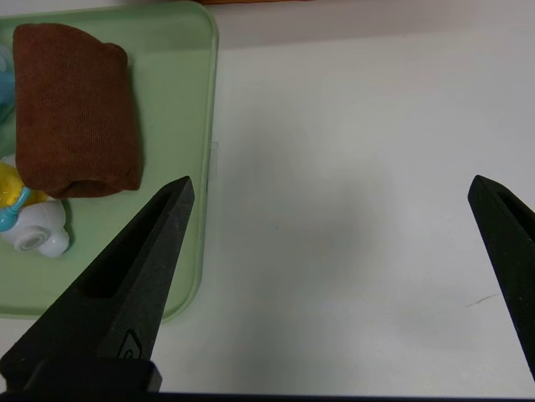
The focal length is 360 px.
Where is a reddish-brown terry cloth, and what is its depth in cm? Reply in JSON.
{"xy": [79, 154], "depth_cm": 24.4}
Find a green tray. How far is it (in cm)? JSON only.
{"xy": [4, 282], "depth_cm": 29.3}
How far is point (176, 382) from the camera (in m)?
0.260
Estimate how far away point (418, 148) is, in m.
0.272
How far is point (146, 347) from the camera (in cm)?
8.3
